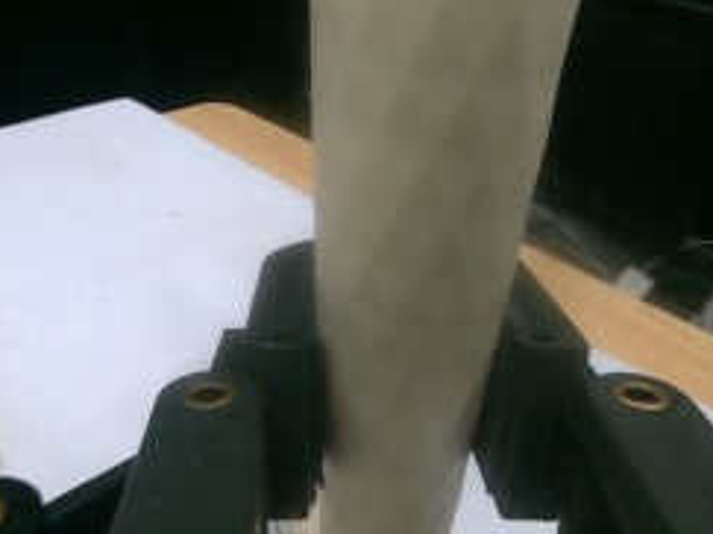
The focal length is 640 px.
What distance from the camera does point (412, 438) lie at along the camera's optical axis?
0.08m

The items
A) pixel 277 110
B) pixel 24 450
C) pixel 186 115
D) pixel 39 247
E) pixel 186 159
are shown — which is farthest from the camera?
pixel 277 110

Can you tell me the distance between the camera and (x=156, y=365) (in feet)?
0.90

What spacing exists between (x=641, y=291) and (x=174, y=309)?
60.32 inches

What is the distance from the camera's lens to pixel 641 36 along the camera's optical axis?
157.6 cm

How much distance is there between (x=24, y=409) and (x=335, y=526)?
0.637 feet

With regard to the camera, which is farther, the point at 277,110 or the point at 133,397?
the point at 277,110

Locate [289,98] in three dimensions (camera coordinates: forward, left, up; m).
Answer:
(1.441, 0.153, 0.380)

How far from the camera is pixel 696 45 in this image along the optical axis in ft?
4.82

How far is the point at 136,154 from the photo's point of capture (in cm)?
43.1

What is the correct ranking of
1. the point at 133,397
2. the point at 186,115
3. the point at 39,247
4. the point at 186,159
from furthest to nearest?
1. the point at 186,115
2. the point at 186,159
3. the point at 39,247
4. the point at 133,397

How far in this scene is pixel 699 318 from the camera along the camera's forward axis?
1.50 meters

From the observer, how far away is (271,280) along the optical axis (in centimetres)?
9.4

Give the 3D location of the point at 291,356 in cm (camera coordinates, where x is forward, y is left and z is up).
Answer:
(7.6, 0.8, -1.1)

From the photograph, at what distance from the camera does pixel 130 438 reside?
241 mm

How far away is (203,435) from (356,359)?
0.83 inches

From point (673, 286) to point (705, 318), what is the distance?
13.0 cm

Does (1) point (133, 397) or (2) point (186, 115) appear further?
(2) point (186, 115)

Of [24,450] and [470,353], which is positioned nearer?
[470,353]

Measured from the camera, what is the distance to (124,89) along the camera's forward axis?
1.19 metres

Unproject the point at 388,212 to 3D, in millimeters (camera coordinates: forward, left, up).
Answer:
(65, -3, 5)

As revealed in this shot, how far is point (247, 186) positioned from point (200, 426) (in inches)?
14.33

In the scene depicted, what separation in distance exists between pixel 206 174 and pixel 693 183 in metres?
1.46
